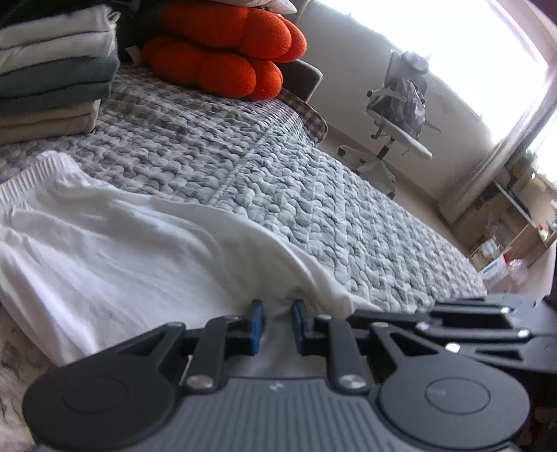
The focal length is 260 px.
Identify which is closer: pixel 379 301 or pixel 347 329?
pixel 347 329

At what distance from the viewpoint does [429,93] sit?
1766mm

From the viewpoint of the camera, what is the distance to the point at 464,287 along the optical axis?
378 mm

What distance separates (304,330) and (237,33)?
57.8 centimetres

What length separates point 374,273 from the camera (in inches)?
10.74

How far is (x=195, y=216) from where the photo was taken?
19.4 cm

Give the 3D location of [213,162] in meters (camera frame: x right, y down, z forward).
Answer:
(-0.077, -0.103, 0.305)

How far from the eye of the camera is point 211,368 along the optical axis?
0.225 feet

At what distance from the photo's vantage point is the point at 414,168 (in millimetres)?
2243

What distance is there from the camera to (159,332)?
88 mm

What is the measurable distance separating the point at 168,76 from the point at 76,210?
0.446 m

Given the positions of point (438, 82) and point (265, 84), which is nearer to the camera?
point (265, 84)

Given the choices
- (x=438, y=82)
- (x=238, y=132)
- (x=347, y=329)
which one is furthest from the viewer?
(x=438, y=82)

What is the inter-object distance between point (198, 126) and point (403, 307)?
36.4 cm

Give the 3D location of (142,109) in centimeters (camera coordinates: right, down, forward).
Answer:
(-20.0, -20.5, 31.5)

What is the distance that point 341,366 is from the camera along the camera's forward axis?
0.224 feet

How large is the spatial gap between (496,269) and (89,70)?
2319 mm
